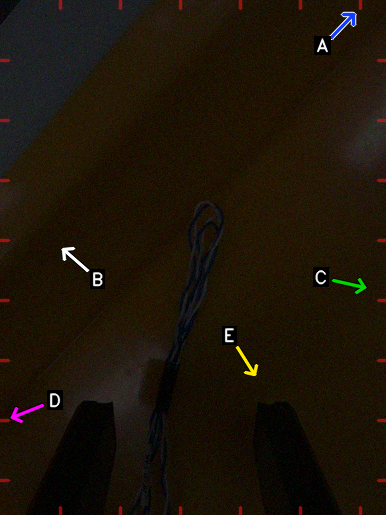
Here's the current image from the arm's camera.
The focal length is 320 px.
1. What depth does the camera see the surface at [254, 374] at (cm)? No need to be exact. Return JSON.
{"value_cm": 12}
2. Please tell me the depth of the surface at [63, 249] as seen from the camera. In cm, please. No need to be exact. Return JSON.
{"value_cm": 8}
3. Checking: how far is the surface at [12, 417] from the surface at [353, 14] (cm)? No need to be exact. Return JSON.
{"value_cm": 20}
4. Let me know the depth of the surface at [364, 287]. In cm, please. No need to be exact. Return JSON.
{"value_cm": 11}
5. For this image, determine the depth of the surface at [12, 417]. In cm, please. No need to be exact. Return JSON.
{"value_cm": 14}
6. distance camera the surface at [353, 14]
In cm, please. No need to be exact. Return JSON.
{"value_cm": 10}
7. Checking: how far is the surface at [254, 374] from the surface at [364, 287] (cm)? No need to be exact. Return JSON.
{"value_cm": 5}
